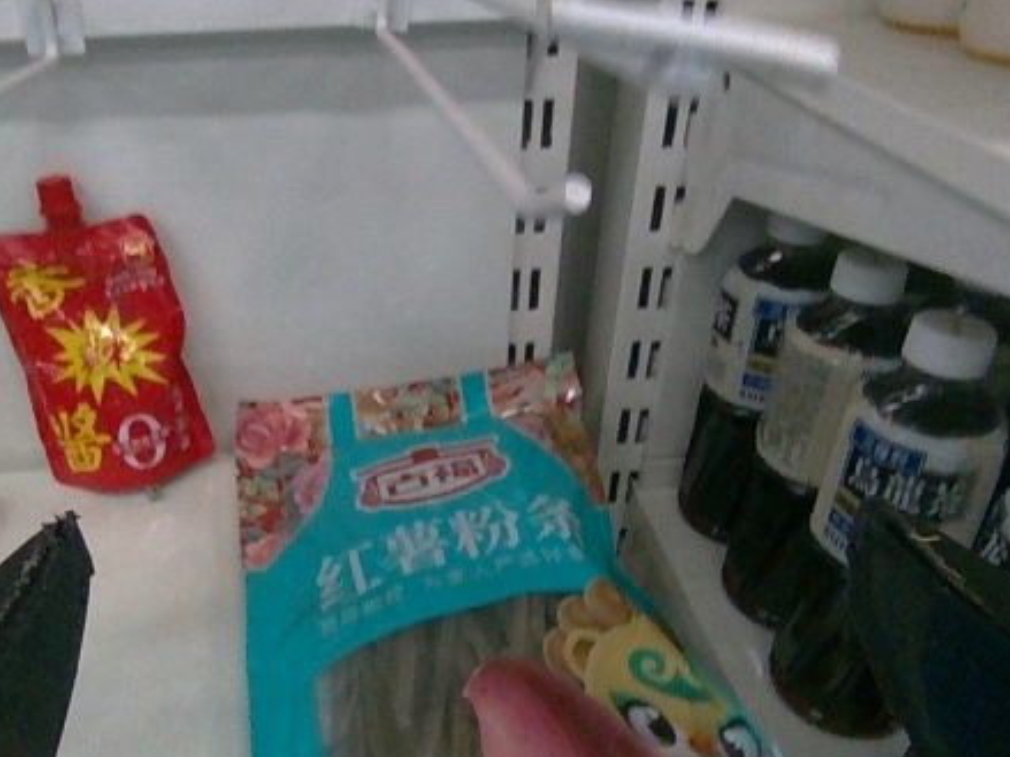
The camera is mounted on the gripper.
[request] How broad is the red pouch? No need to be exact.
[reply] 90 mm
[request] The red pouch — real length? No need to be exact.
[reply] 175 mm
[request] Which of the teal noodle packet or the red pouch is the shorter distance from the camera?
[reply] The teal noodle packet
